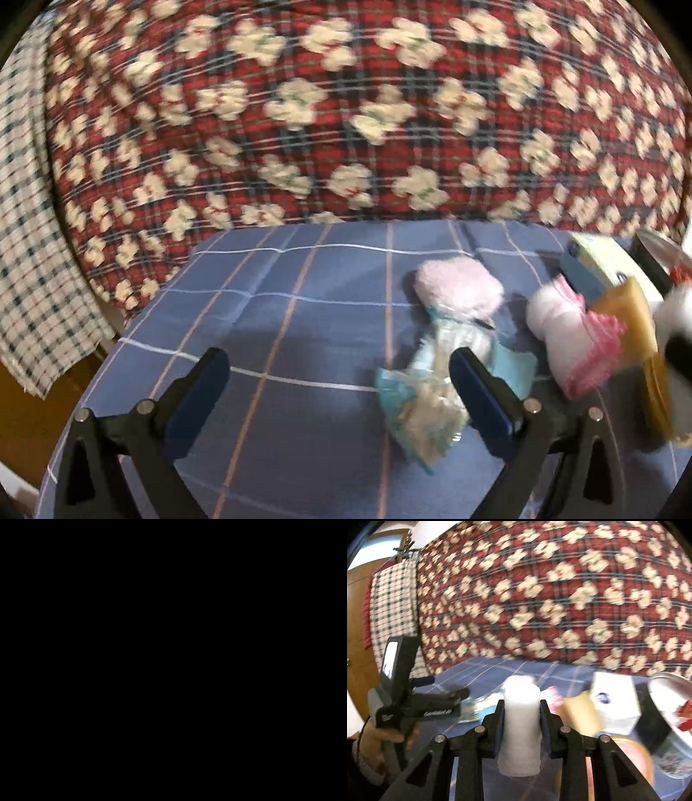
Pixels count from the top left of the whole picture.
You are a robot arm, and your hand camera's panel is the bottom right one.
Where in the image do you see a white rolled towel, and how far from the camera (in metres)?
[521,728], 0.087 metres

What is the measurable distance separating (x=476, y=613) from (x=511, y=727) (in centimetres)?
49.0

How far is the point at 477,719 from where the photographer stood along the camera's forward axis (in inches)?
7.83

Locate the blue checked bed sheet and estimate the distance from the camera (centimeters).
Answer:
(480, 671), 43.8 centimeters

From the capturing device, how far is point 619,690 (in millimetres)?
186

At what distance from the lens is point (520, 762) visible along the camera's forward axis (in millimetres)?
75

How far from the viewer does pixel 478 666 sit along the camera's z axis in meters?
0.49

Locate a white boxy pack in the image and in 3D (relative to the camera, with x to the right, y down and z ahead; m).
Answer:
(615, 699), at (0.153, 0.060, 0.166)

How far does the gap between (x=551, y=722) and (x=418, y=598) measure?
3.408ft

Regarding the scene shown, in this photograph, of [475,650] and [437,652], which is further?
[437,652]

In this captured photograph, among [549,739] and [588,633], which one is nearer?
[549,739]

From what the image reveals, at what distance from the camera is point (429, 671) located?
0.79 metres

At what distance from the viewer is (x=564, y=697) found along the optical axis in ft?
0.91

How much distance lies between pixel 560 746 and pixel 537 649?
1.297 ft

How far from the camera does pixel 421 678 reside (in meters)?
0.22

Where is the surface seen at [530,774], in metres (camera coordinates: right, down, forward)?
(0.008, 0.082, 0.072)

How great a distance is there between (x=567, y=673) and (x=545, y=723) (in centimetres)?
31.5

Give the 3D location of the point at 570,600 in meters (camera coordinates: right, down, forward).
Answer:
(0.140, -0.169, 0.329)

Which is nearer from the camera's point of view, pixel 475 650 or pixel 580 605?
pixel 580 605

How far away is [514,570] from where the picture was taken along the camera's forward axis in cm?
35.6
